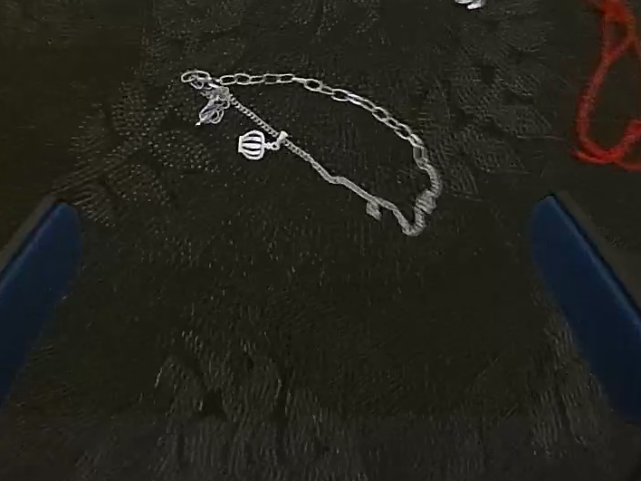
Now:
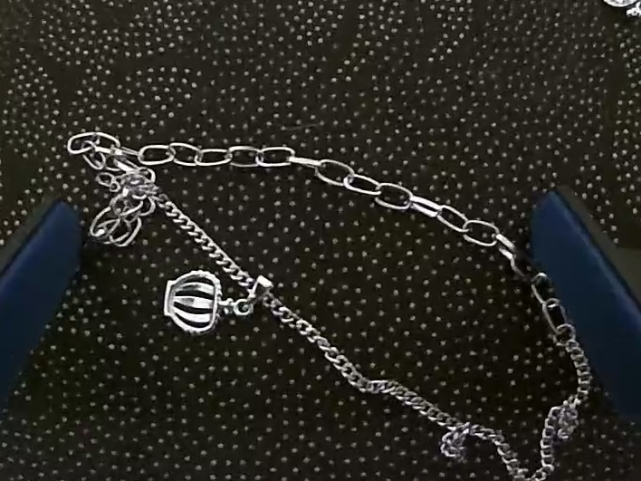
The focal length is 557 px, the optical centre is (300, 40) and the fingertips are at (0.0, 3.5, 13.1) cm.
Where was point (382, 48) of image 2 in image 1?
[334, 26]
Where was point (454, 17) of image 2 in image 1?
[371, 10]
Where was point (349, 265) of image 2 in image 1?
[322, 126]
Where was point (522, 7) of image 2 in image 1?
[407, 4]
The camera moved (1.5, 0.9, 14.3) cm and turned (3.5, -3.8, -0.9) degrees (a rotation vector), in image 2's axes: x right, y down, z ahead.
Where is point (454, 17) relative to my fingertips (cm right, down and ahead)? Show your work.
Same point in image 1: (371, 10)
Lens distortion: too large to triangulate
Estimated depth ≈ 14.1 cm
Right of the camera = (x - centre x) * depth / focal length = (454 - 300) * 14.1 / 557 = 3.9 cm
Down from the camera = (y - centre y) * depth / focal length = (17 - 40) * 14.1 / 557 = -0.6 cm
Offset = (right, down, depth) - fingertips = (3.9, -0.6, 14.1) - (0.0, 3.5, 13.1) = (3.9, -4.1, 1.0) cm
Between the fingers? no
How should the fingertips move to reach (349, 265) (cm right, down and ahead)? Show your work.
Same point in image 1: (322, 126)
Lens distortion: too large to triangulate
Estimated depth ≈ 10.8 cm
Right of the camera ≈ 1.0 cm
Down from the camera ≈ 4.6 cm
Offset = (right, down, depth) - fingertips = (1.0, 4.6, 10.8) - (0.0, 3.5, 13.1) = (1.0, 1.1, -2.3) cm
Between the fingers? yes
